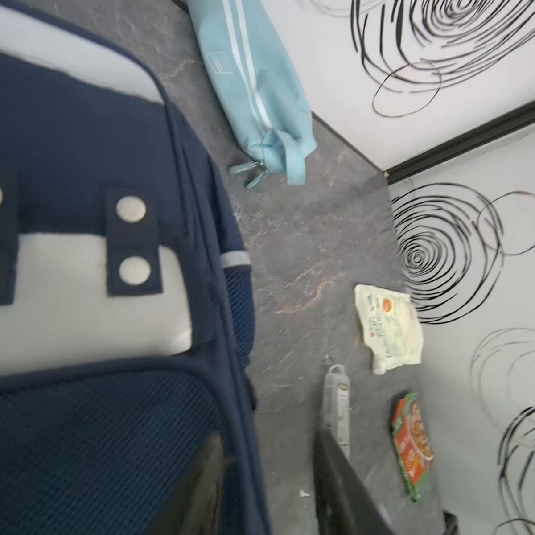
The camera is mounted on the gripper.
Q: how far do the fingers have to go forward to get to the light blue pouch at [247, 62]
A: 35.9 centimetres.
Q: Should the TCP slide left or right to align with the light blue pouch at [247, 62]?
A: Left.
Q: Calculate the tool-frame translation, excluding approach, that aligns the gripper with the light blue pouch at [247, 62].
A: 2.1 centimetres to the left / 13.7 centimetres up.
